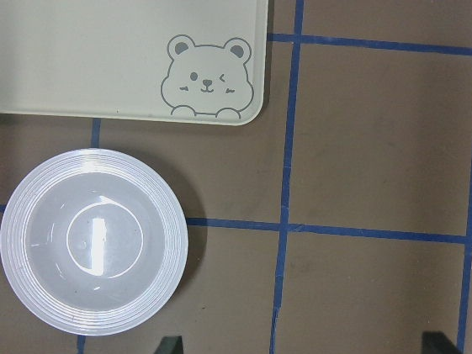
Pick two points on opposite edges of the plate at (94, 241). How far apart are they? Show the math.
Real size ≈ 22.1 cm
Edges: (93, 149), (93, 335)
Size in the image = 335 − 149 = 186 px
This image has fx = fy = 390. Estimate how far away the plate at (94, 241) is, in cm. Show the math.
Distance from the camera = focal length × real size / size in the image = 390 × 22.1 / 186 = 46.3 cm
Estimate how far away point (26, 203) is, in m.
0.46
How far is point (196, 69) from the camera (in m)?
0.49
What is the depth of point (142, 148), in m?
0.49
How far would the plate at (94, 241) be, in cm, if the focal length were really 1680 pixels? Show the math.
Distance from the camera = focal length × real size / size in the image = 1680 × 22.1 / 186 = 199.6 cm
